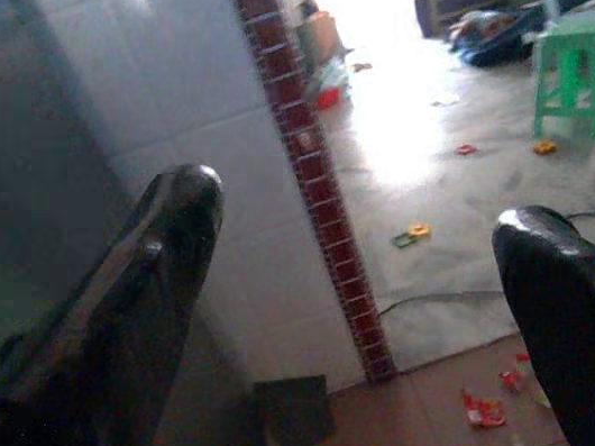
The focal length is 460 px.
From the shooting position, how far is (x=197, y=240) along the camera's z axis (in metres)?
0.088

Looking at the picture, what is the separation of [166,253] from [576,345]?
0.067 m

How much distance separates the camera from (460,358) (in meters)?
1.048

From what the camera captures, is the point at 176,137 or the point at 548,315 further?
the point at 176,137

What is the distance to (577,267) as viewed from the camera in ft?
0.232

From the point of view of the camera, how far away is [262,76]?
0.744 metres

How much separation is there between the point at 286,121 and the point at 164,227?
722mm

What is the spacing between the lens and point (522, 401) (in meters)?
0.914

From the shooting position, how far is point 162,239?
7.6 centimetres

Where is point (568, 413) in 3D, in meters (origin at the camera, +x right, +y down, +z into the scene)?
(0.046, 0.032, 0.075)

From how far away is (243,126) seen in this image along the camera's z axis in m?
0.780

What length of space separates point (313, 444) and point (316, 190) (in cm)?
54.8

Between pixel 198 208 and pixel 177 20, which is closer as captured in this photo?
pixel 198 208

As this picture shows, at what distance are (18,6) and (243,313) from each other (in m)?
0.637

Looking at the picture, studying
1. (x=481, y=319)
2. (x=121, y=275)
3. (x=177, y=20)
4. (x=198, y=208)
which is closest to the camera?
(x=121, y=275)

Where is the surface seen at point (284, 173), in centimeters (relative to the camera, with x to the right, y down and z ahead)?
(-2.3, -9.0, 82.6)

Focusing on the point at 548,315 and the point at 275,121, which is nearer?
the point at 548,315

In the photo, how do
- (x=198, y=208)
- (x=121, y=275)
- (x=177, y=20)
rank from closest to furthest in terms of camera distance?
(x=121, y=275), (x=198, y=208), (x=177, y=20)

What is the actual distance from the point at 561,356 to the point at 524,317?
14 millimetres

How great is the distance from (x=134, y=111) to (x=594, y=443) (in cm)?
78.1

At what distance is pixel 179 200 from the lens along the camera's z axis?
88 mm

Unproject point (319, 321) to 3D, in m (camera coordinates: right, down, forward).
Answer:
(0.047, 0.210, 0.982)

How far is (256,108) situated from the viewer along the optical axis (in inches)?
30.20
